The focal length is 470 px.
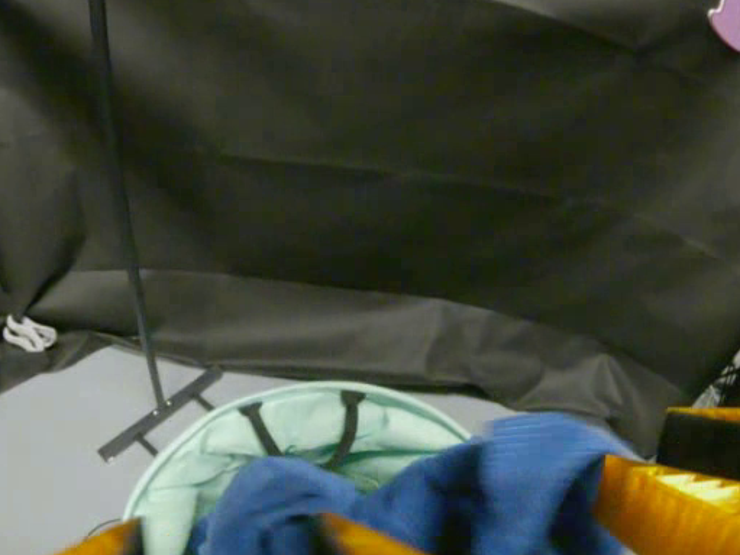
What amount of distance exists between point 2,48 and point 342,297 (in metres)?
0.761

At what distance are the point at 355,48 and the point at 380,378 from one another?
638mm

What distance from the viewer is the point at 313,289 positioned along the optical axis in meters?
0.823

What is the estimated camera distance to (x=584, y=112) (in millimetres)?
595

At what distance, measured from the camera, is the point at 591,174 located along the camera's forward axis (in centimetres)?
67.0

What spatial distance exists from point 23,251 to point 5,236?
49mm

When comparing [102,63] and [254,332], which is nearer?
[102,63]

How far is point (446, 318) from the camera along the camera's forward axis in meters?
0.876

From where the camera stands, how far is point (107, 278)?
759 mm

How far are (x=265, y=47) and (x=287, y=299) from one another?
48.7 cm

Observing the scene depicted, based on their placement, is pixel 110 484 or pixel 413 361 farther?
pixel 413 361

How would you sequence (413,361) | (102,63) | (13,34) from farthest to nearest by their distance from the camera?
1. (413,361)
2. (13,34)
3. (102,63)

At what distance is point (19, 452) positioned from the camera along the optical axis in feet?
2.030

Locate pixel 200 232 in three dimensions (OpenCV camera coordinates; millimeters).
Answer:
(-268, -86, 704)

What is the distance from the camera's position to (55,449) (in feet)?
2.122

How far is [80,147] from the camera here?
1.987ft

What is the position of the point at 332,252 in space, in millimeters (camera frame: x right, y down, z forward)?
(-60, -45, 748)
